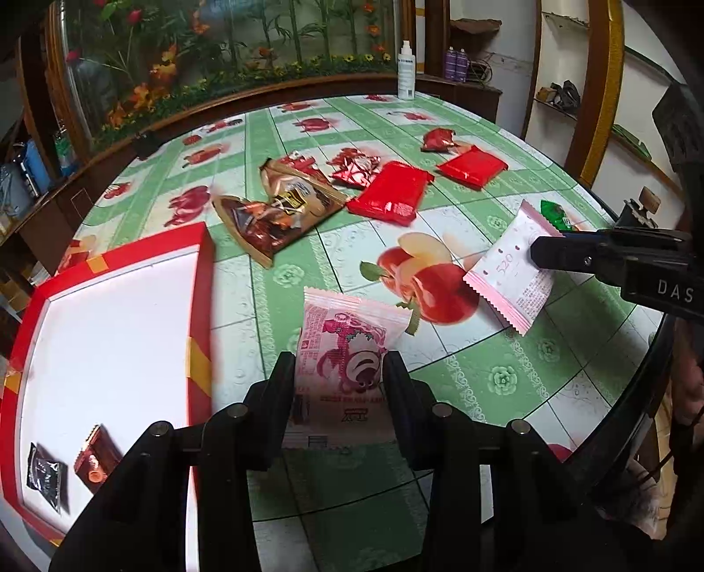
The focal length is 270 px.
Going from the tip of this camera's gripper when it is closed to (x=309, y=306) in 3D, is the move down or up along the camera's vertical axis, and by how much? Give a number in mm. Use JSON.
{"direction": "up", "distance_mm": 27}

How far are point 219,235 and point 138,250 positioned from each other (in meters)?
0.083

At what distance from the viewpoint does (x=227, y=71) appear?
90.9 cm

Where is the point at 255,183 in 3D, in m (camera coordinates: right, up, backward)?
(-0.098, 0.124, -0.295)

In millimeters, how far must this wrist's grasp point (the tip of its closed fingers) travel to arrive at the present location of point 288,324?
53

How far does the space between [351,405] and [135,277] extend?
0.228 metres

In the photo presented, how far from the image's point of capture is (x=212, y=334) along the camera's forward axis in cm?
16.9

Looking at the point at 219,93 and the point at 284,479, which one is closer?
the point at 284,479

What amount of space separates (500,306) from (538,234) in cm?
5.3

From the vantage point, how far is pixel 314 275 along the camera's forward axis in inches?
7.73

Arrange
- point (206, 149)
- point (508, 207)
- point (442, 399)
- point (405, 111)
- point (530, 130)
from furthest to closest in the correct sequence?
point (530, 130) > point (405, 111) > point (206, 149) > point (508, 207) > point (442, 399)

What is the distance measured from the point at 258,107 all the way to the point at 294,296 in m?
1.257

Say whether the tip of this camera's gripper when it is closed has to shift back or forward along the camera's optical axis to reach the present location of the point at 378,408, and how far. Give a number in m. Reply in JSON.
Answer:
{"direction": "back", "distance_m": 0.027}

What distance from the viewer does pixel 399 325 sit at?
0.121m

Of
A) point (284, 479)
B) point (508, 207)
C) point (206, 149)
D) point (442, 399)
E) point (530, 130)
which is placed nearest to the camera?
point (284, 479)

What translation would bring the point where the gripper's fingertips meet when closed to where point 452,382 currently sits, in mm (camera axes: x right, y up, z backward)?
(66, -19, -9)

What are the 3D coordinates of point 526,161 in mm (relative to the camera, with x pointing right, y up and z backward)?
(313, 211, -334)

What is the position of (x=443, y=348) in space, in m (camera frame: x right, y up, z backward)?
(0.064, -0.036, -0.153)

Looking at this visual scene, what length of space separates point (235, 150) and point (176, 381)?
0.381 metres

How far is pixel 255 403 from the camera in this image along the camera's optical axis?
80 millimetres

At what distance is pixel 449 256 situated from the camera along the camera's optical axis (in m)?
0.201

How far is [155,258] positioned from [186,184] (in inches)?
6.73

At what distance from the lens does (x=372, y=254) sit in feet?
0.677

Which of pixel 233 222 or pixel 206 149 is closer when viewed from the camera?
pixel 233 222

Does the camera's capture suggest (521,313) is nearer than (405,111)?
Yes

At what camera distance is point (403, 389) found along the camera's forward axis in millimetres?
89

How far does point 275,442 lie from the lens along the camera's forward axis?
0.071 metres
